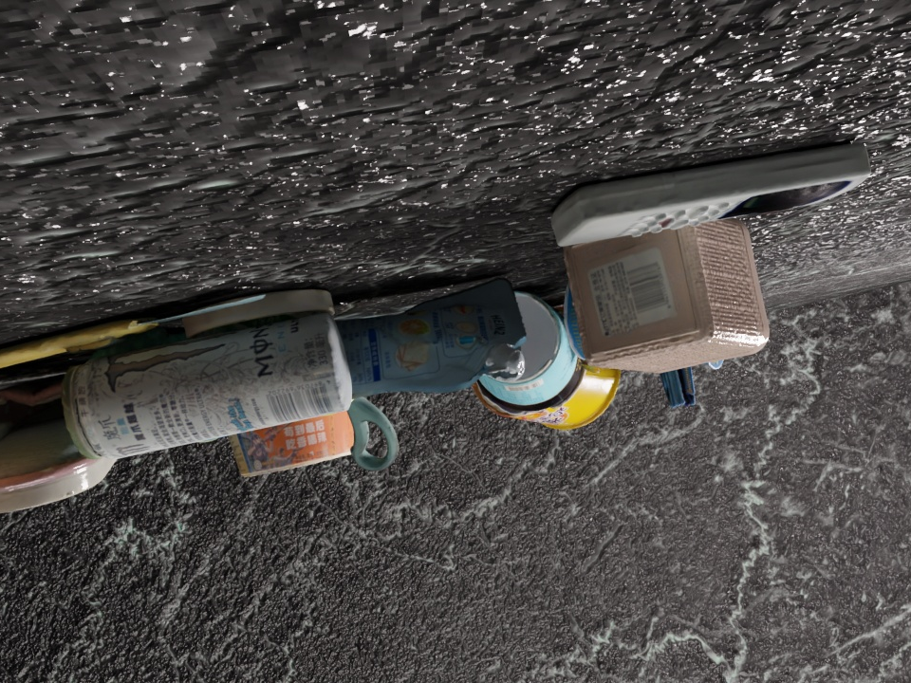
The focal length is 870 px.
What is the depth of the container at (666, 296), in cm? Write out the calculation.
Edge pixels: (576, 319), (760, 285)
Actual span: about 11.2 cm
Span in the image = sqrt((760 - 576)^2 + (319 - 285)^2) = 187 px
Depth = focal length * actual span / span in the image = 870 * 11.2 / 187 = 52.1 cm
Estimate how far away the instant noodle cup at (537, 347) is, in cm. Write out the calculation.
Edge pixels: (544, 302), (499, 405)
Actual span: about 9.8 cm
Span in the image = sqrt((544 - 499)^2 + (405 - 302)^2) = 112 px
Depth = focal length * actual span / span in the image = 870 * 9.8 / 112 = 76.1 cm
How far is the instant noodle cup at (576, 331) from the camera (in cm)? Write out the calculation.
Edge pixels: (564, 297), (718, 369)
Actual span: about 13.3 cm
Span in the image = sqrt((718 - 564)^2 + (369 - 297)^2) = 170 px
Depth = focal length * actual span / span in the image = 870 * 13.3 / 170 = 68.1 cm
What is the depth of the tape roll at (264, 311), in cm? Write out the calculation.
Edge pixels: (182, 324), (331, 297)
Actual span: about 9.0 cm
Span in the image = sqrt((331 - 182)^2 + (324 - 297)^2) = 151 px
Depth = focal length * actual span / span in the image = 870 * 9.0 / 151 = 51.9 cm
